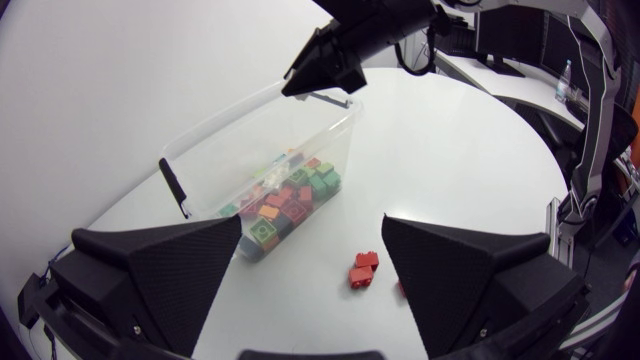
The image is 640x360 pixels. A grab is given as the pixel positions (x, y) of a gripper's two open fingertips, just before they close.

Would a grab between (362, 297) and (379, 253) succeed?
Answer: Yes

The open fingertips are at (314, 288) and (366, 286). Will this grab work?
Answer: No

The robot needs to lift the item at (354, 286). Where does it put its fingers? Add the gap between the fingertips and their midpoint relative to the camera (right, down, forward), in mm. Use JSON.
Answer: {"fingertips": [[345, 267], [380, 278]], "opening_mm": 56, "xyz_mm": [78, 164, 304]}

